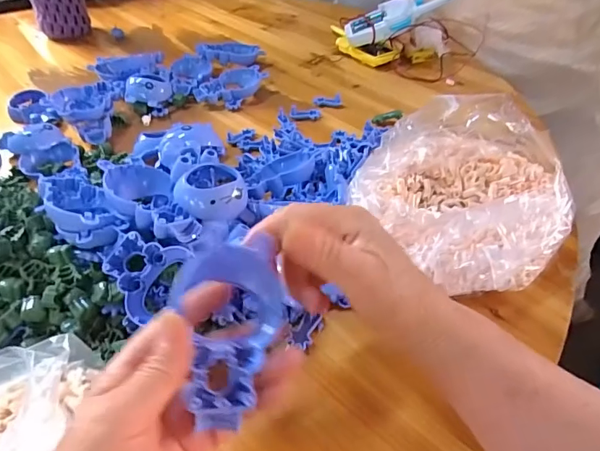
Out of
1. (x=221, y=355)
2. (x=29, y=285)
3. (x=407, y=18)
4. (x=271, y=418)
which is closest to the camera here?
(x=221, y=355)

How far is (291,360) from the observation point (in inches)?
13.24

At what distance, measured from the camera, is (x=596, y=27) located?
2.067 feet

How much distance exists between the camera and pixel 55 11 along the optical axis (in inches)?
31.62

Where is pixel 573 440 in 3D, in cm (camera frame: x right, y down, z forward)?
(15.4, 12.1, 24.8)

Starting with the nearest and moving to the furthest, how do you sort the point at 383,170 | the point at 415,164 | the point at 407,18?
the point at 383,170
the point at 415,164
the point at 407,18

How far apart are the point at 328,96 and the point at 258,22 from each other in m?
0.355

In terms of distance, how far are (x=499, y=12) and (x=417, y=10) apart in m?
0.121

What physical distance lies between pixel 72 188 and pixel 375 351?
11.62 inches

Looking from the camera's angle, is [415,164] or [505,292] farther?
[415,164]

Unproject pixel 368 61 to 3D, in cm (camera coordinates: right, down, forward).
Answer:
(10.8, -26.0, 70.6)

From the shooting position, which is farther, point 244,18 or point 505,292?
point 244,18

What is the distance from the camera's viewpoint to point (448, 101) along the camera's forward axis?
435mm

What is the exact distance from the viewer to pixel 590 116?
707mm

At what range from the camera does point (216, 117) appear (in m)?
0.603

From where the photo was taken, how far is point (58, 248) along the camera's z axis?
364 mm

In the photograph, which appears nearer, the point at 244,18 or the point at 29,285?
the point at 29,285

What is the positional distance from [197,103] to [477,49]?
1.481 feet

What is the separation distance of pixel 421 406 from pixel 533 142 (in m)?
0.287

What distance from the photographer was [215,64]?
2.298 feet

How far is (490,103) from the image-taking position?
45.2 centimetres

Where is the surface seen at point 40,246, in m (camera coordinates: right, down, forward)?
(-0.215, 0.017, 0.375)

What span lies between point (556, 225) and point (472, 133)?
125 millimetres
